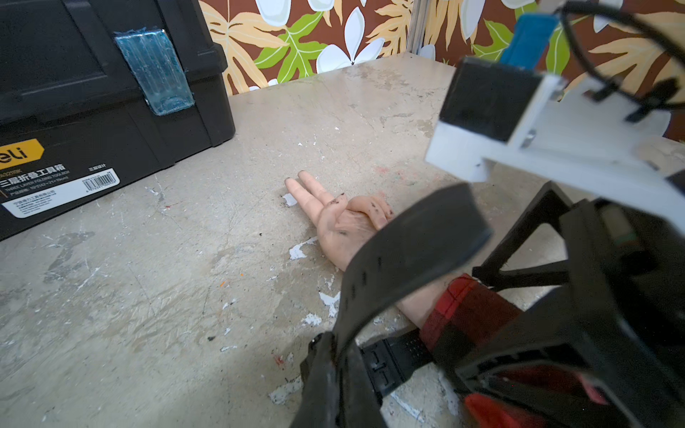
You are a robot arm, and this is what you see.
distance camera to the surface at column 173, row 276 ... 21.8 centimetres
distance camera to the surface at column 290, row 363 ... 17.3 centimetres
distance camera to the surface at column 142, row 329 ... 18.7 centimetres
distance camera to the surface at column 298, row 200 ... 26.0 centimetres
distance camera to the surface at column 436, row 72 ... 58.3 centimetres
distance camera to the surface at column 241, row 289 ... 21.0 centimetres
